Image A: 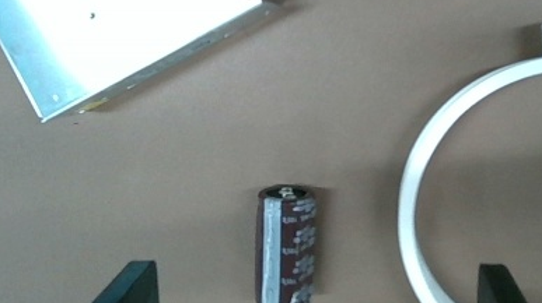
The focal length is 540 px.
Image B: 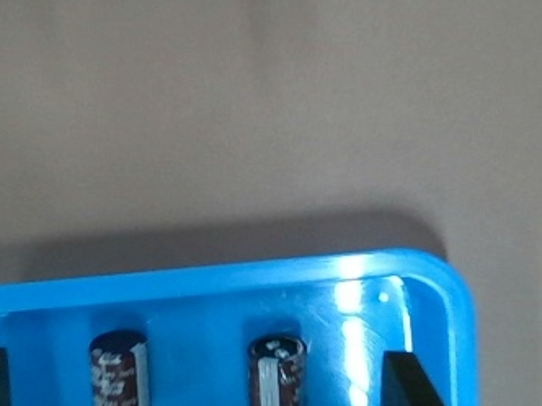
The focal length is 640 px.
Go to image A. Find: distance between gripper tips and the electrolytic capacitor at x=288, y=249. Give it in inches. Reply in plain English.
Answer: About 4.5 inches from the electrolytic capacitor at x=288, y=249.
